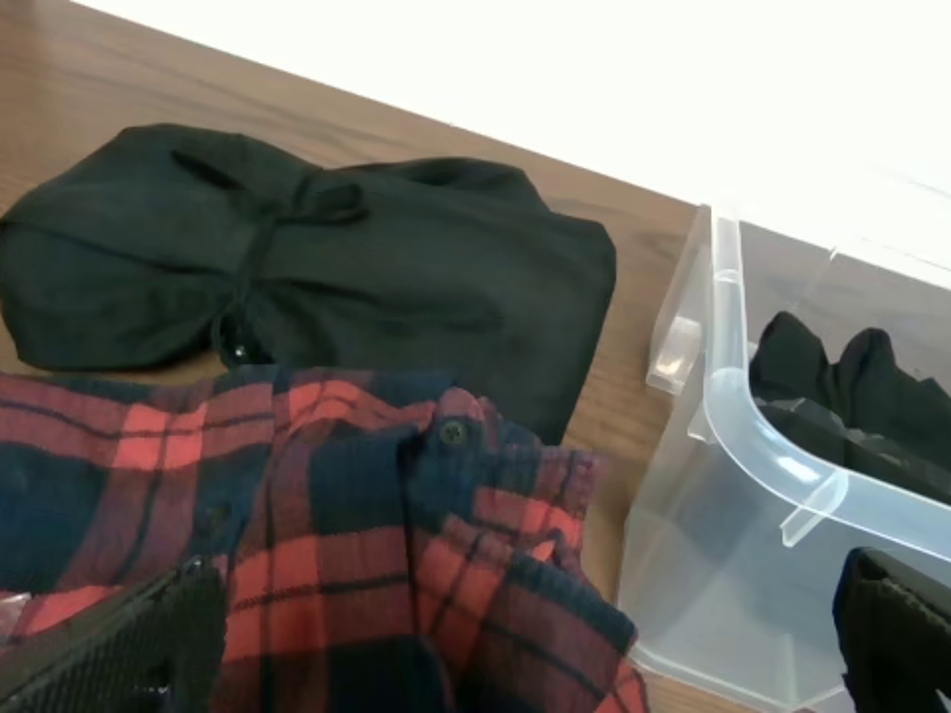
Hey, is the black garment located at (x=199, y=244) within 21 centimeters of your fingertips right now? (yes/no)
no

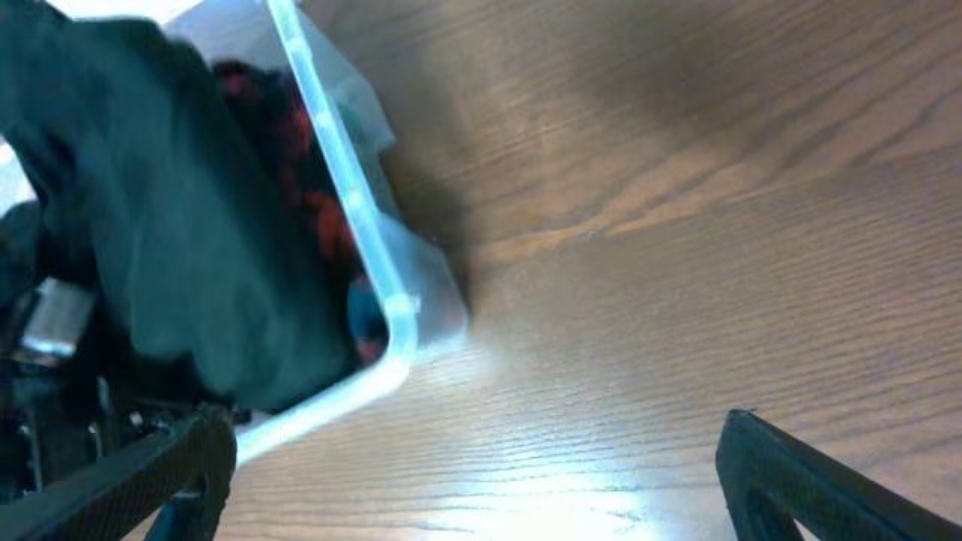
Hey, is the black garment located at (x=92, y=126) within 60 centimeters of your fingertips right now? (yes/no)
yes

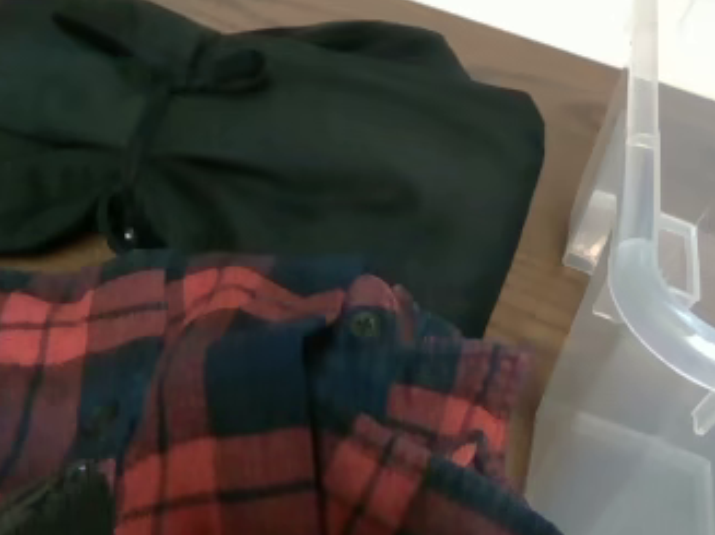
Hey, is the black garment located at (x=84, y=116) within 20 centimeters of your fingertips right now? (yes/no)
no

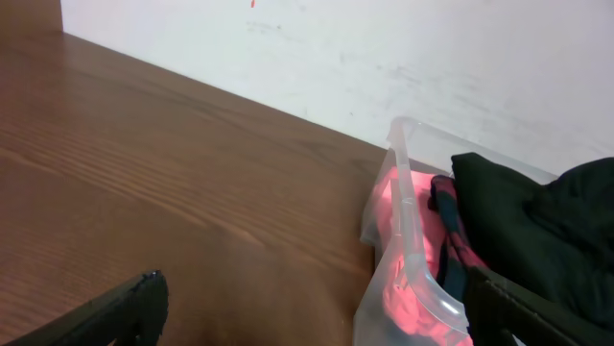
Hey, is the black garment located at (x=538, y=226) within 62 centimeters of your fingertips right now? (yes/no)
yes

